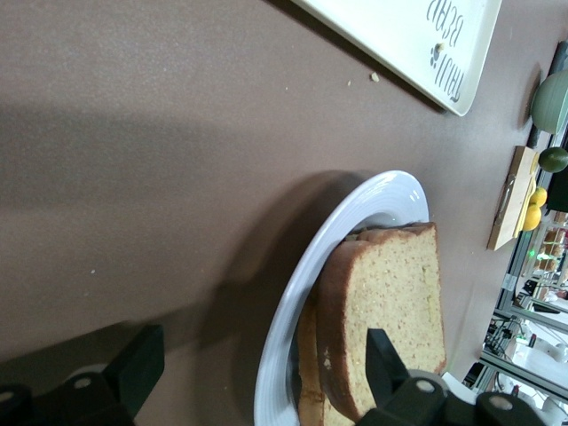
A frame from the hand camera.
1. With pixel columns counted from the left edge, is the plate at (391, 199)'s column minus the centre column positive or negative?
Positive
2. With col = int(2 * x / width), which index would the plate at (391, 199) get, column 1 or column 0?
Column 1
